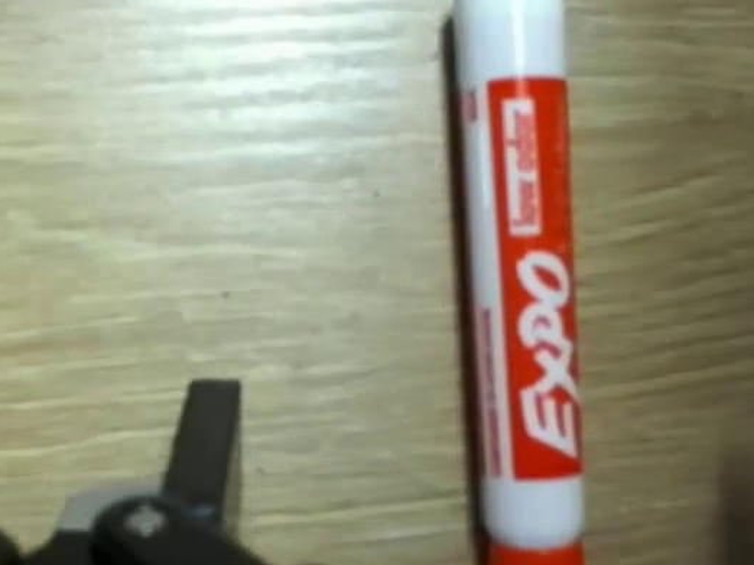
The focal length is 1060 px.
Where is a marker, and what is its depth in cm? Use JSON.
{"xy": [510, 3], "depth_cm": 16.8}
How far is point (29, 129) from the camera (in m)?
0.186
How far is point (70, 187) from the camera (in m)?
0.186
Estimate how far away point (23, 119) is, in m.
0.185
